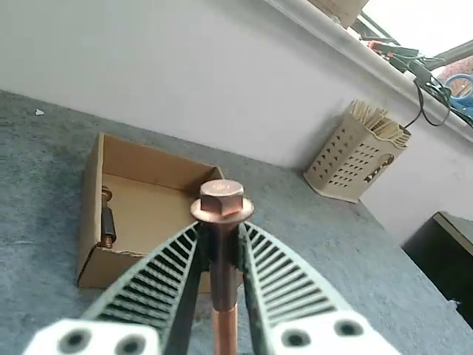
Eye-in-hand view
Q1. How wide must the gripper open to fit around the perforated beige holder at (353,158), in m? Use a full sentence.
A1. Side to side, the width of the perforated beige holder at (353,158) is about 0.217 meters.

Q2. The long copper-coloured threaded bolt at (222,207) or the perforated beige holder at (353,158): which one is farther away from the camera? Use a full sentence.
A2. Of the long copper-coloured threaded bolt at (222,207) and the perforated beige holder at (353,158), the camera is farther from the perforated beige holder.

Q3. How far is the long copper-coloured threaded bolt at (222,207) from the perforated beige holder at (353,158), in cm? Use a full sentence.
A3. Measured point to point, the long copper-coloured threaded bolt at (222,207) and the perforated beige holder at (353,158) are 66.4 centimeters apart.

